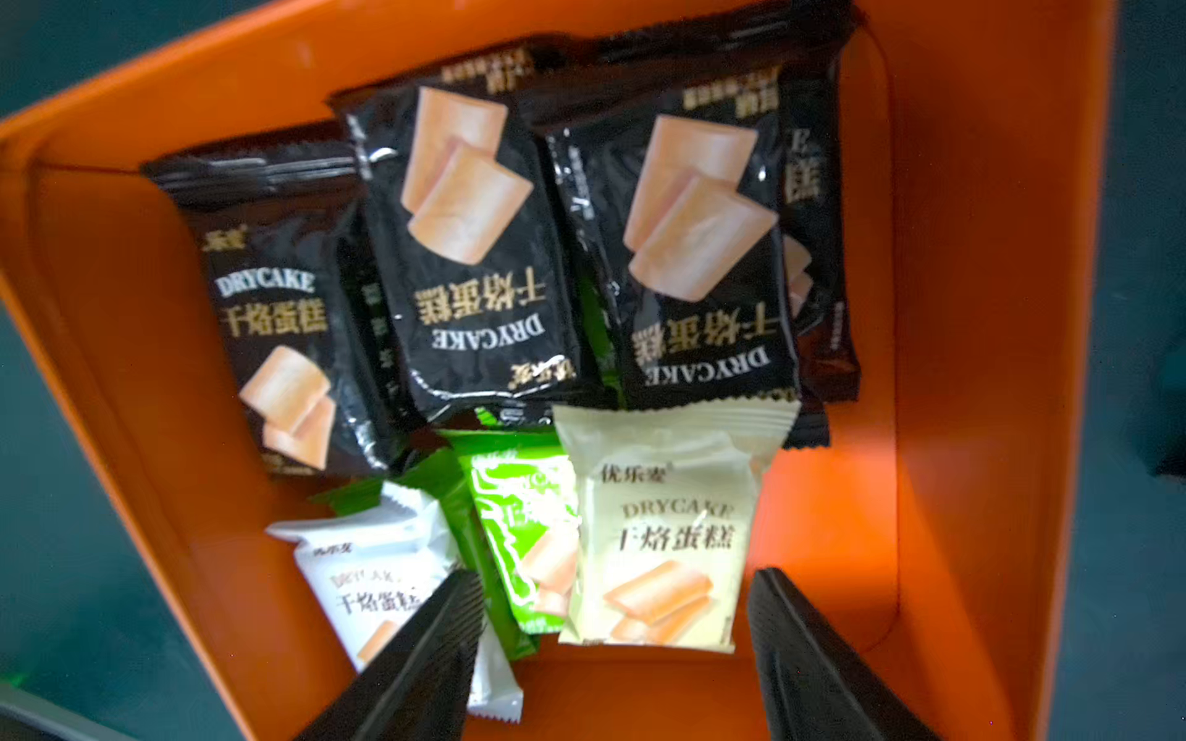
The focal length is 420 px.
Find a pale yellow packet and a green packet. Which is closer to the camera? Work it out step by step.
Pale yellow packet: at (669, 469), depth ≈ 9.3 cm
Green packet: at (438, 477), depth ≈ 12.5 cm
Compare the depths: 9.3 < 12.5
Closer to the camera: pale yellow packet
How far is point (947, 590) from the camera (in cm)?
10.4
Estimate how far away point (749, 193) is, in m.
0.081
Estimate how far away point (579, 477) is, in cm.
9.6
